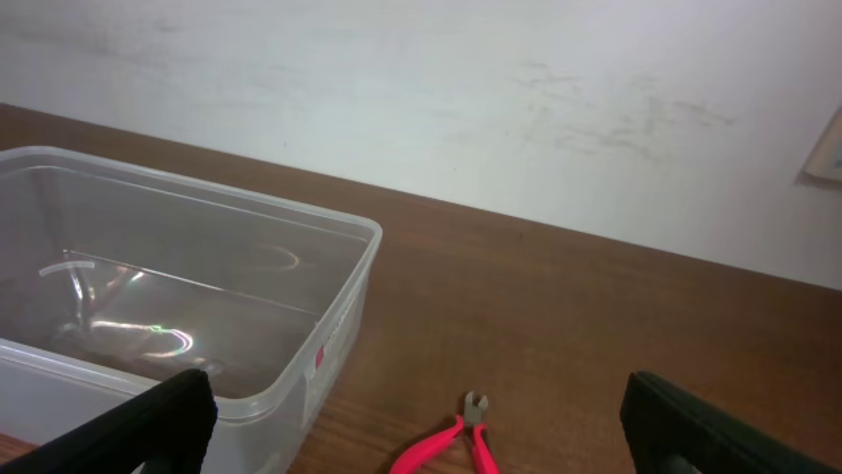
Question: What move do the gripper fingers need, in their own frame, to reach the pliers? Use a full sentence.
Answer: Your fingertips get to the pliers if you move the hand 0.5 centimetres to the right, 16.9 centimetres down and 12.1 centimetres forward.

